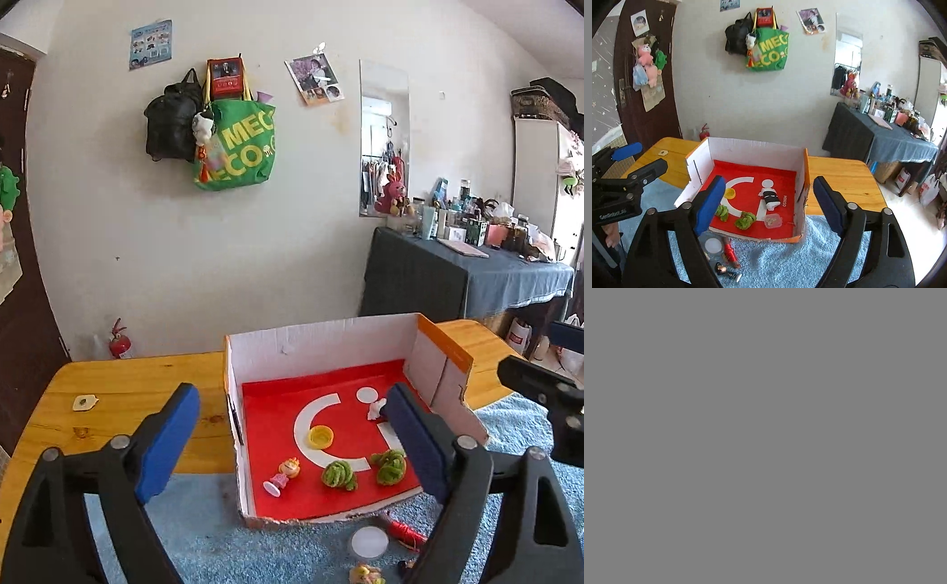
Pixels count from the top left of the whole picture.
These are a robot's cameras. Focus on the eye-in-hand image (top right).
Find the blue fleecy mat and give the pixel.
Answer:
(780,261)

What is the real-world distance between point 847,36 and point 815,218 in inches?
55.10

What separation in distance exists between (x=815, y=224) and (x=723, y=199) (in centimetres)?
22.7

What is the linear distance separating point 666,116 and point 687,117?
0.891 feet

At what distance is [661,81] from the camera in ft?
3.273

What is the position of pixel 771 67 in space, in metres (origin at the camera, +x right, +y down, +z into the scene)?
(0.025, -0.602, 0.987)

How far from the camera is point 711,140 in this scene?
365 mm

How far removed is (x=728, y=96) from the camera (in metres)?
1.255

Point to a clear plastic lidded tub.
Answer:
[773,220]

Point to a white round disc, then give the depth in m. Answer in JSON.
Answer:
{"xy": [713, 244], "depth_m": 0.196}

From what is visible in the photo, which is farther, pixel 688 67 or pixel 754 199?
pixel 688 67

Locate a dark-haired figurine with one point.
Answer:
(725, 271)

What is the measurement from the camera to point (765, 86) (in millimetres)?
1174

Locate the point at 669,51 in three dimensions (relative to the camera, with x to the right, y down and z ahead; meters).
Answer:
(-1.086, -0.992, 0.950)

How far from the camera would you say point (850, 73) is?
994 millimetres

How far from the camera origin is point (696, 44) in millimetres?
983

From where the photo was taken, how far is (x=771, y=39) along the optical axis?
85.0cm

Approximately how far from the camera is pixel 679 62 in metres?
1.075

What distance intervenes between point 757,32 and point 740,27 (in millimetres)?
152

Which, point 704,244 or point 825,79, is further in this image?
point 825,79

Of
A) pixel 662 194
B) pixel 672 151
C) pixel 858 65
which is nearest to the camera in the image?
pixel 662 194
